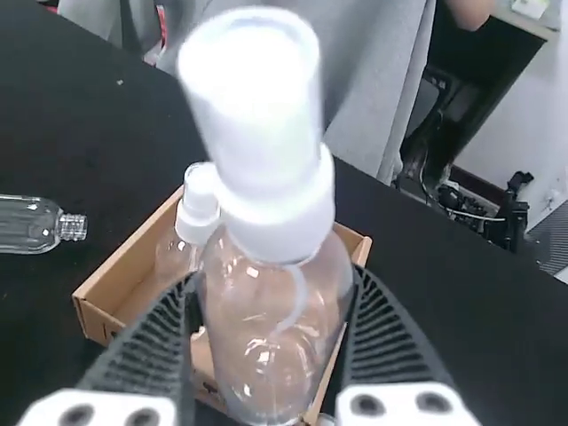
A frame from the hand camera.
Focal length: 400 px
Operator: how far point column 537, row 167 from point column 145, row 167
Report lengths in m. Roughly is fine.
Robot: 1.33
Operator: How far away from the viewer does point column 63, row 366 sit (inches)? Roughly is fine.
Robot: 10
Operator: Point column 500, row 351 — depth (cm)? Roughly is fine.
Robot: 33
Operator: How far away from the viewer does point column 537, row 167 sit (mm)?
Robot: 1290
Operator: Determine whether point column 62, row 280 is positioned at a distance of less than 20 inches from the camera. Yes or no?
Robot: Yes.
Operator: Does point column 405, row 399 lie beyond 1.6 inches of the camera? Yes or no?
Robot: Yes.
